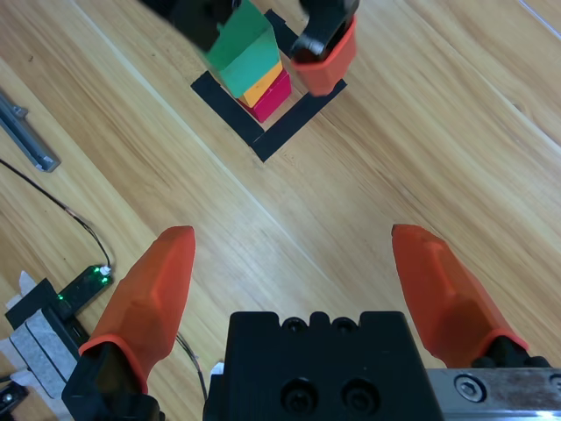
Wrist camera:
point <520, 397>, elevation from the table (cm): 23.1
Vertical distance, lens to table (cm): 30.6
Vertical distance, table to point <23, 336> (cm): 1.9
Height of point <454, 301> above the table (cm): 20.1
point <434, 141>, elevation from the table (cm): 0.0
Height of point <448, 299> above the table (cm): 20.0
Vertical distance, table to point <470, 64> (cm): 0.0
